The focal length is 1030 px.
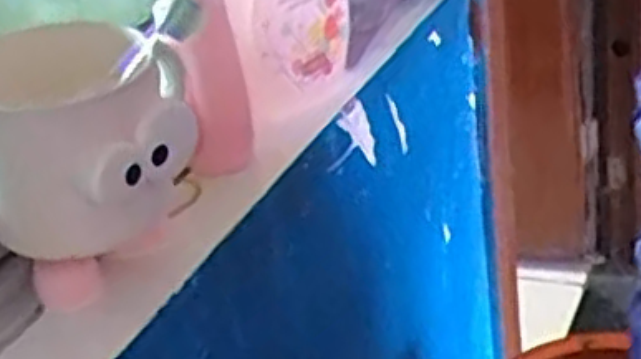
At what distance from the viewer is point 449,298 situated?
0.842 metres

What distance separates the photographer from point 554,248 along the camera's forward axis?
6.138 feet

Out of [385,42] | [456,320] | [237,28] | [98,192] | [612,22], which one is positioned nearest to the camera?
[98,192]

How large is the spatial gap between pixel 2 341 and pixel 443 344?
1.539 ft

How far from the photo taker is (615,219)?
186.4 centimetres

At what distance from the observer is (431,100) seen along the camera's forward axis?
76.6 cm

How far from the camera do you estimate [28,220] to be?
0.436 meters

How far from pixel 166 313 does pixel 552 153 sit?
1424 mm

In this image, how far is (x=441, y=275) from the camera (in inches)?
32.27

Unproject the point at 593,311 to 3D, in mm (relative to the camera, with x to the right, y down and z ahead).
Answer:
(486, 236, 1820)

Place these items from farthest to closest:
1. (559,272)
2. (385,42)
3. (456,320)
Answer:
(559,272), (456,320), (385,42)

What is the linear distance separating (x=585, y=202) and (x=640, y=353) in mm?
1559

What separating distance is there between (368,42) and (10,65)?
10.96 inches

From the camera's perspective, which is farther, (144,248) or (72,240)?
(144,248)

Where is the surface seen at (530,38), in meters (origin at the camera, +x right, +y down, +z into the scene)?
(0.353, -0.236, 1.708)

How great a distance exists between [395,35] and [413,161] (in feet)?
0.314

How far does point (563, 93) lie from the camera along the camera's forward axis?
177.3 centimetres

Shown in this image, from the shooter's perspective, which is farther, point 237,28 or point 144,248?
point 237,28

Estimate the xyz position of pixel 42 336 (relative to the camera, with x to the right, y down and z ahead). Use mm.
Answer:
(-122, 69, 462)

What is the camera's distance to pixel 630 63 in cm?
163.2

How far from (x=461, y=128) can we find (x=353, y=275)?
0.237 m

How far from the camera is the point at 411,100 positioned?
723 mm
